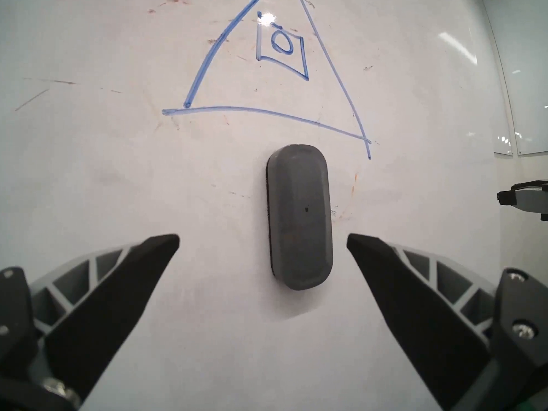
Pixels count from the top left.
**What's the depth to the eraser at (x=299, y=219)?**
approximately 22.2 cm

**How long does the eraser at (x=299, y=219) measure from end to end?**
approximately 12.3 cm

